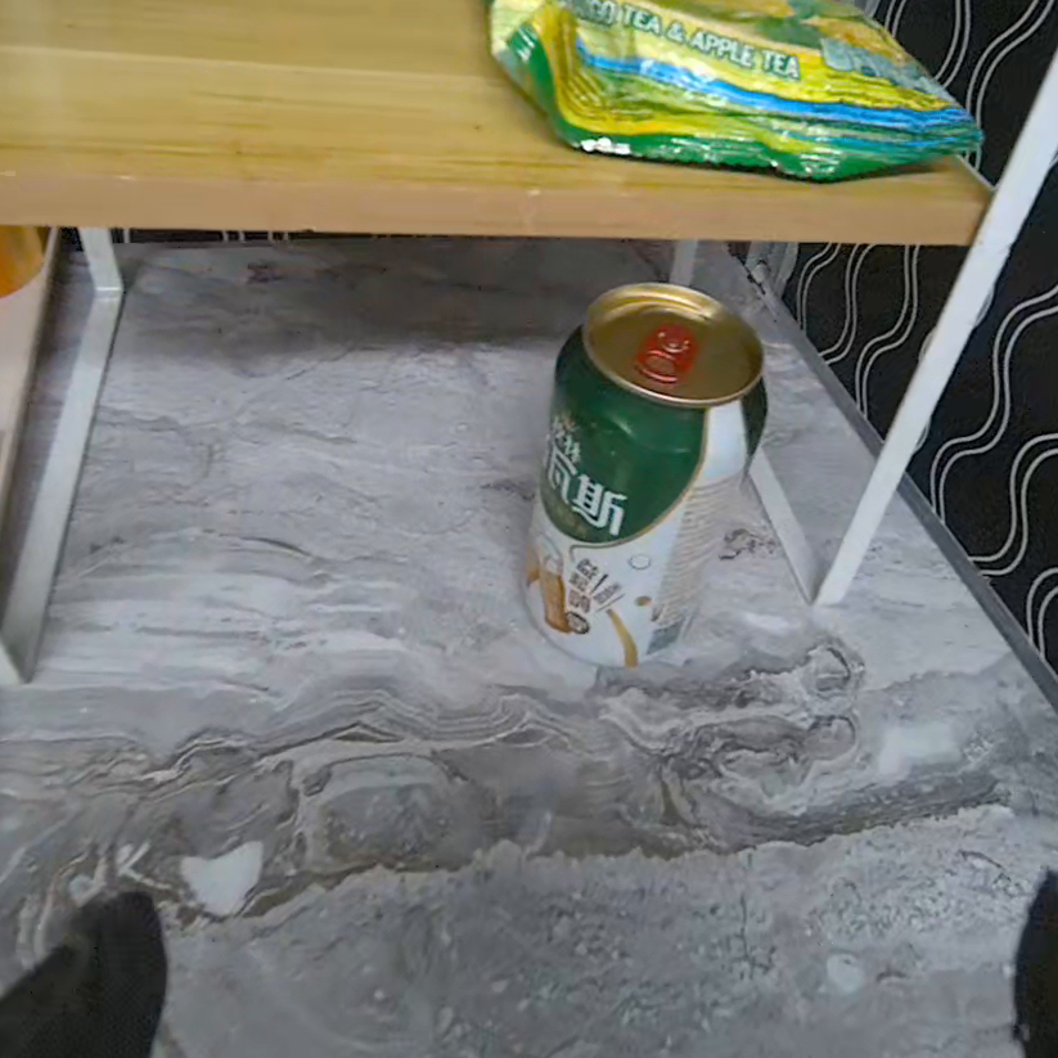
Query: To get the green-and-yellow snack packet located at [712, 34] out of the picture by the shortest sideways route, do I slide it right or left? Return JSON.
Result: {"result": "right"}
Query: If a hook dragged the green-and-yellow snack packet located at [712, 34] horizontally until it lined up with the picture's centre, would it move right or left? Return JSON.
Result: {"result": "left"}
